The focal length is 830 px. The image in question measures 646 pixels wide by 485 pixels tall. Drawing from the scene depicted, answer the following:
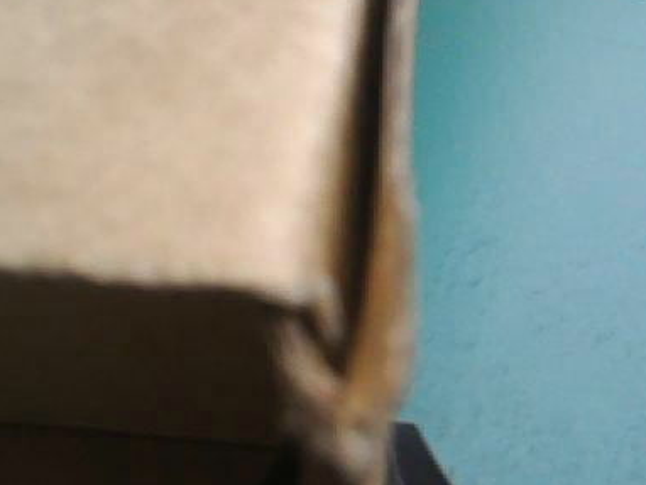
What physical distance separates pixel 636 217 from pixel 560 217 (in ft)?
0.105

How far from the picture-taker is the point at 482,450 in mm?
273

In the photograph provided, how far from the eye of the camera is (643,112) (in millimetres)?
390

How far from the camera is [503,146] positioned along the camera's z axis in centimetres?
37.2

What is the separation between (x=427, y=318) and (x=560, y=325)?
50mm

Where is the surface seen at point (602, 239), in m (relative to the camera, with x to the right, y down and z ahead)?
(0.113, -0.001, 0.337)

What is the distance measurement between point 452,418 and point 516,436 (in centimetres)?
2.2

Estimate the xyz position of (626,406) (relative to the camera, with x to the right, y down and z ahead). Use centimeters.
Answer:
(10.5, 5.7, 28.6)

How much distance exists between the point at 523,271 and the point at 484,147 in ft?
0.233

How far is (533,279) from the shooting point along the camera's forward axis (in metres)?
0.322

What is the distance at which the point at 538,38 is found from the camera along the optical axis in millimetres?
427

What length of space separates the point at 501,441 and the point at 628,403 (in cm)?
4.9

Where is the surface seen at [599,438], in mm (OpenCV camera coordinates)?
(93, 66, 278)

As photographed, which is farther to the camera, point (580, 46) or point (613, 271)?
point (580, 46)

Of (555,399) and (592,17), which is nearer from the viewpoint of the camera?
(555,399)

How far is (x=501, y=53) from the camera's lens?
417 millimetres

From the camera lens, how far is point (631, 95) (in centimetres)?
39.8

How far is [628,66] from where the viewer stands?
41.3cm

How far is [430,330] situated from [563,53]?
0.621 feet

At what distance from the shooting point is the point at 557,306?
0.314 m

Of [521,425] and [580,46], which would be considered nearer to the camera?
[521,425]
